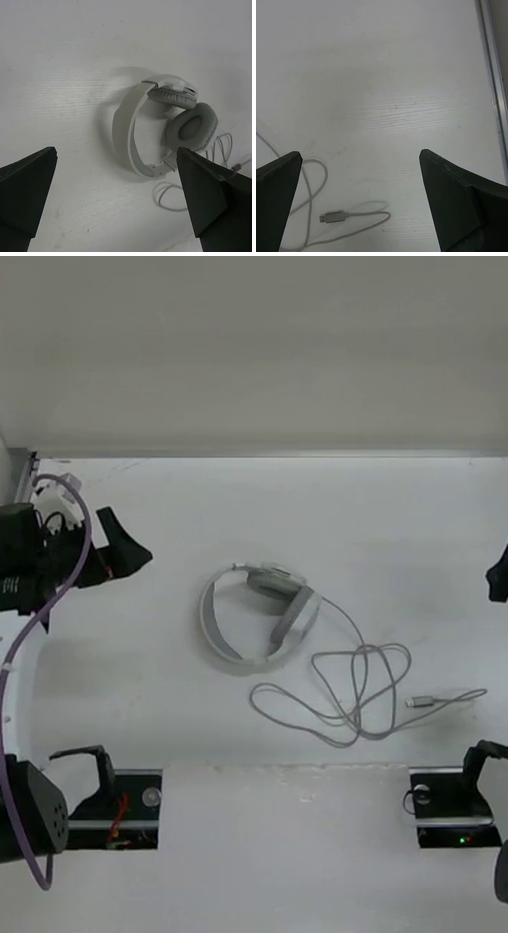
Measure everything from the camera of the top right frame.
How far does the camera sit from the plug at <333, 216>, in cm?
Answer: Measured from the camera, the plug at <333, 216> is 38 cm away.
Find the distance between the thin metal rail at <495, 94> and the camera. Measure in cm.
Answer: Measured from the camera, the thin metal rail at <495, 94> is 41 cm away.
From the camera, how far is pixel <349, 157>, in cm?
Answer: In camera coordinates, pixel <349, 157> has a depth of 40 cm.
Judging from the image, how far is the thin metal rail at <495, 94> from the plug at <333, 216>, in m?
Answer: The thin metal rail at <495, 94> and the plug at <333, 216> sit about 0.38 m from each other.
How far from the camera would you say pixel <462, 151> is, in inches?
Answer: Seen from the camera, pixel <462, 151> lies at a depth of 15 in.
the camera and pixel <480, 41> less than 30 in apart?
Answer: Yes
